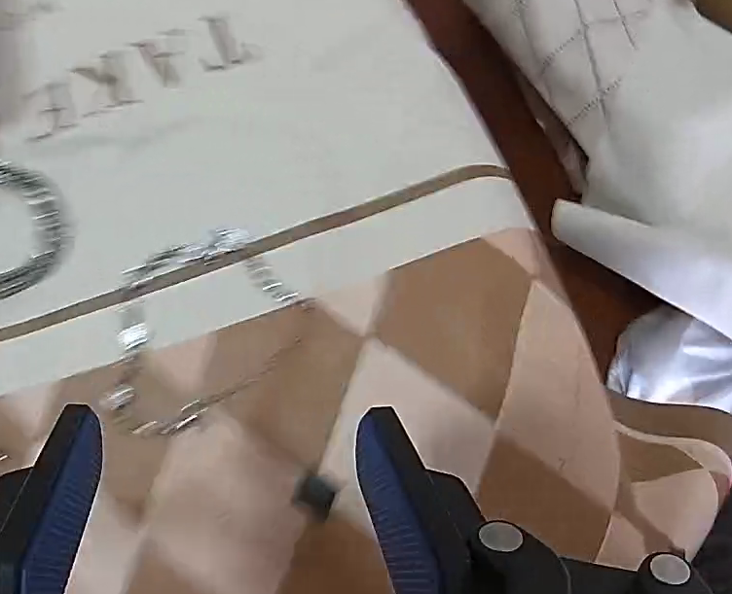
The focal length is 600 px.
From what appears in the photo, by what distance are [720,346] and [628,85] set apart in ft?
0.815

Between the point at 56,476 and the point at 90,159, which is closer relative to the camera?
the point at 56,476

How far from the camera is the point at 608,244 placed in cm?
50.8

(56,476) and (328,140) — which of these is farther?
(328,140)

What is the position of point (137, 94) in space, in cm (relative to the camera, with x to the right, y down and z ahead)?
(-8.7, -8.0, 21.3)

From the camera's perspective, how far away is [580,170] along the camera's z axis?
1.834 ft

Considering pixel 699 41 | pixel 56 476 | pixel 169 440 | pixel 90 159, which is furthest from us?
pixel 699 41

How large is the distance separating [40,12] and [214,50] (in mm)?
95

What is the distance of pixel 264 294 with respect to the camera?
19.7 centimetres

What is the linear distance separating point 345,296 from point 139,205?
8.1 centimetres

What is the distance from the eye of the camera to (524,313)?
0.196m

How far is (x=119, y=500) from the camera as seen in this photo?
0.182 meters

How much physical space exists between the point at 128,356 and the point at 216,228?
0.054 meters

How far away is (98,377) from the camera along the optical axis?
7.52 inches

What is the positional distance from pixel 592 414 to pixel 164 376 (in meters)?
0.144

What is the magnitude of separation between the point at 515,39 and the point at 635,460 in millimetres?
423

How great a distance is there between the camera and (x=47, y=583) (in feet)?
0.218

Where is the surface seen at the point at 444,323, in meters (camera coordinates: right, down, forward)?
(0.026, 0.009, 0.195)

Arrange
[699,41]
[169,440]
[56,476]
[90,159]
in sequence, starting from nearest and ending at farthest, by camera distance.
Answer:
1. [56,476]
2. [169,440]
3. [90,159]
4. [699,41]

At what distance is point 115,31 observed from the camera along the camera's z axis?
221 millimetres

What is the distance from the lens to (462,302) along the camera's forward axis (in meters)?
0.197

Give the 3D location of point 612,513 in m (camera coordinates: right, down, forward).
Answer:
(0.086, 0.072, 0.182)

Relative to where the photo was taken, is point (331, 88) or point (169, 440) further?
point (331, 88)
